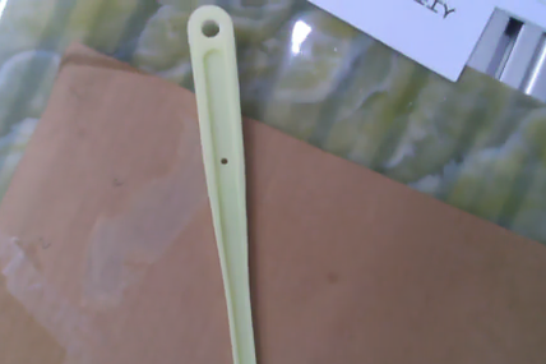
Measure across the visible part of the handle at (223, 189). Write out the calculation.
Physical size ~ 2.0 cm
Endpoints: (208, 192), (245, 187)
Size in pixels = sqrt((245 - 208)**2 + (192 - 187)**2) = 37 px
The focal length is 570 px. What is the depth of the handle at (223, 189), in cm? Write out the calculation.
Distance from the camera = focal length * physical size / size in pixels = 570 * 2.0 / 37 = 30.8 cm
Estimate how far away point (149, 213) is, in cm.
31.6
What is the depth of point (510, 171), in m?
0.334
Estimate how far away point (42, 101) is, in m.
0.320
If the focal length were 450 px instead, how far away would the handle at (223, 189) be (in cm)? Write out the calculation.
Distance from the camera = focal length * physical size / size in pixels = 450 * 2.0 / 37 = 24.3 cm
